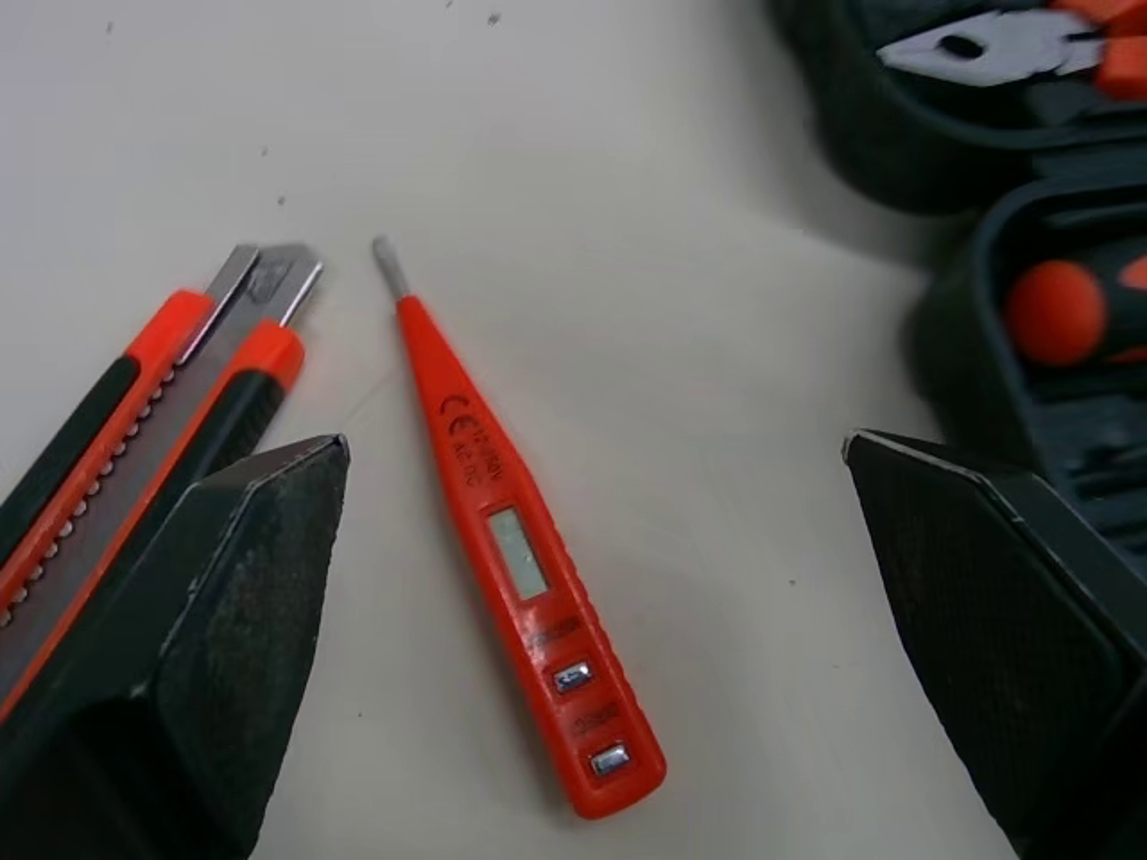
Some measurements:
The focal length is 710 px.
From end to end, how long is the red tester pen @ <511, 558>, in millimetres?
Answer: approximately 111 millimetres
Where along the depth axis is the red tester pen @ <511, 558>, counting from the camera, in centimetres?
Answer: approximately 13.5 centimetres
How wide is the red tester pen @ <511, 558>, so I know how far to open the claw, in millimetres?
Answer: approximately 18 millimetres
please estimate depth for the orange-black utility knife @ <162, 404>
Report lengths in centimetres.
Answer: approximately 15.0 centimetres
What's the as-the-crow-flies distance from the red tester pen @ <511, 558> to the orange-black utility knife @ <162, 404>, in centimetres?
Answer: approximately 8.3 centimetres
